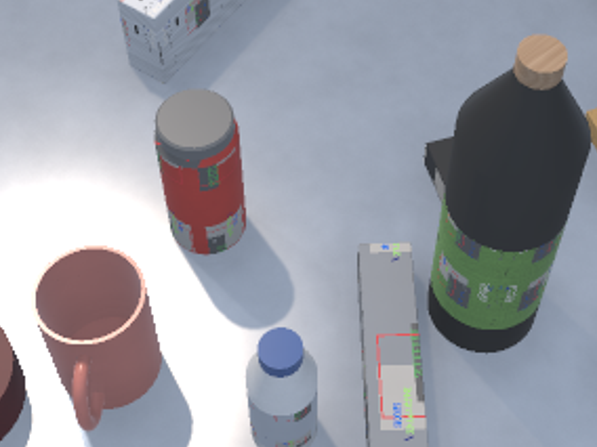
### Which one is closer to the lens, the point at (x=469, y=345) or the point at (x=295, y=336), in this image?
point at (x=295, y=336)

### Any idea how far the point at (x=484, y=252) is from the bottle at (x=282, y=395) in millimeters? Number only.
166

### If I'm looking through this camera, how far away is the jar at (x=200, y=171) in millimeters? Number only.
871

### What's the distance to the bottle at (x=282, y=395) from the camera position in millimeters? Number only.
802

